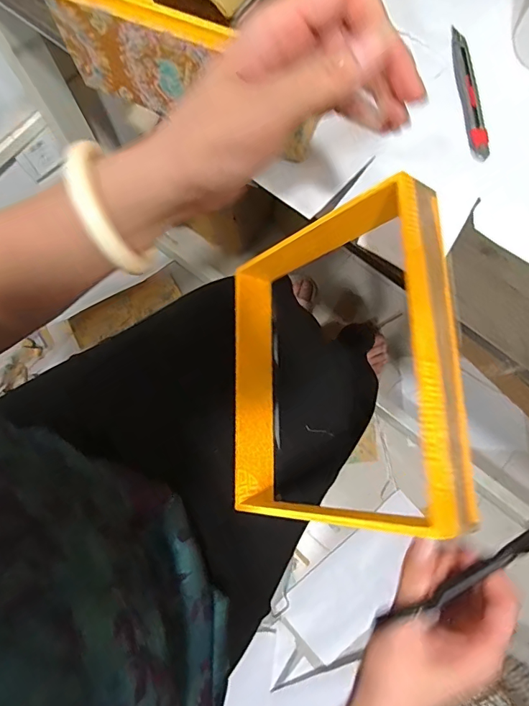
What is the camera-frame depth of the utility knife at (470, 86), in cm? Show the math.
Edges: (453, 26), (483, 161)
Physical span parallel to the image plane ~ 13.3 cm
Apparent span = sqrt((483 - 453)**2 + (161 - 26)**2) = 138 px
Focal length ~ 450 px
Depth = focal length * physical span / apparent span = 450 * 13.3 / 138 = 43.4 cm
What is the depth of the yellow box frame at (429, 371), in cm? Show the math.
Edges: (404, 173), (401, 535)
Physical span parallel to the image plane ~ 29.4 cm
Apparent span = sqrt((404 - 401)**2 + (535 - 173)**2) = 362 px
Depth = focal length * physical span / apparent span = 450 * 29.4 / 362 = 36.5 cm
